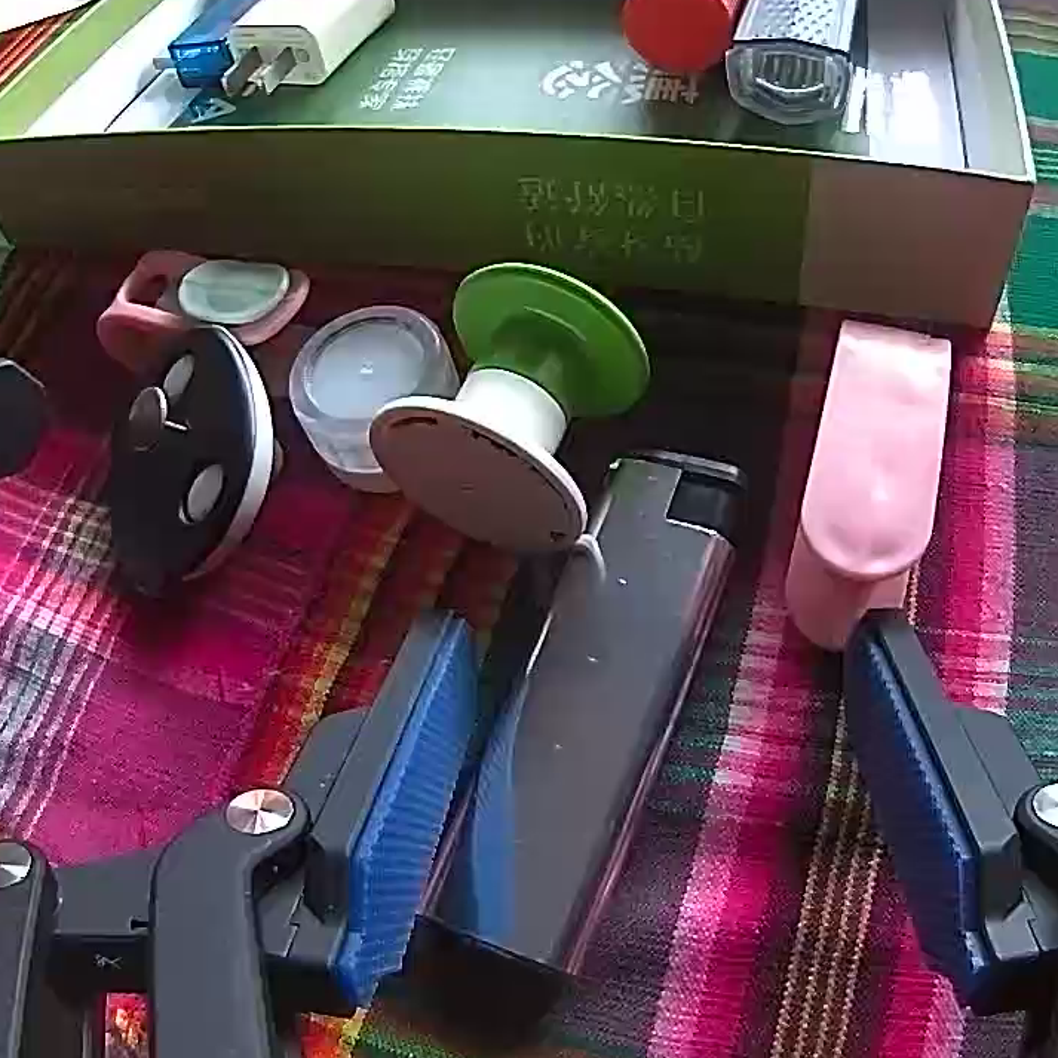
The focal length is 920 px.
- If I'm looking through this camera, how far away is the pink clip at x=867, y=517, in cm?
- ~11.4 centimeters
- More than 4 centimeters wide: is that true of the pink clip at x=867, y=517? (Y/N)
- N
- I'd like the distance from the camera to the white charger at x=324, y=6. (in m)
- ~0.220 meters
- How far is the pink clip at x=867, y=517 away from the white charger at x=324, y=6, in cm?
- ~19.9 centimeters
